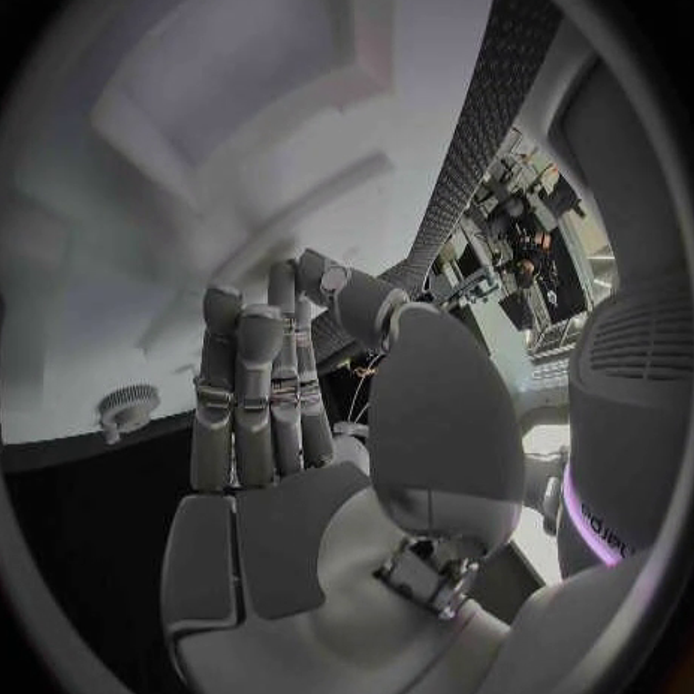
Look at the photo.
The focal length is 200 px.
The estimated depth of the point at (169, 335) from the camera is 4 in.
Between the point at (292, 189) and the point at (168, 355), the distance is 5 in.
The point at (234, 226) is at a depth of 3 in.
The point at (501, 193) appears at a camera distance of 57 in.
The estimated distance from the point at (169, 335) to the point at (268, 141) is 4 in.
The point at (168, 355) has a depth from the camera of 5 in.
